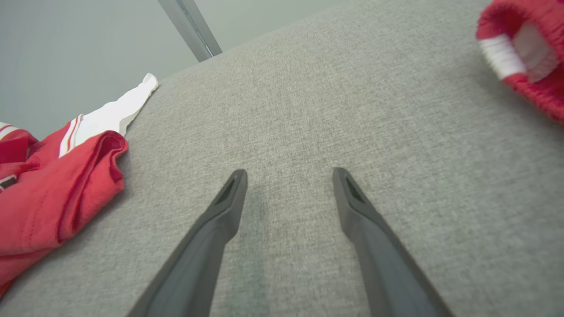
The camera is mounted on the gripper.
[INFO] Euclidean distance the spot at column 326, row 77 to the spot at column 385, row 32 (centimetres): 6.6
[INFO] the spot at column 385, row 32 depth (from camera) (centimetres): 16.5
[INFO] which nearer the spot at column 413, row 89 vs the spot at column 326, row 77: spot at column 413, row 89
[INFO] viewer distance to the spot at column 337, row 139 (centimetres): 11.3
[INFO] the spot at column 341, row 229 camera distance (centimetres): 8.6
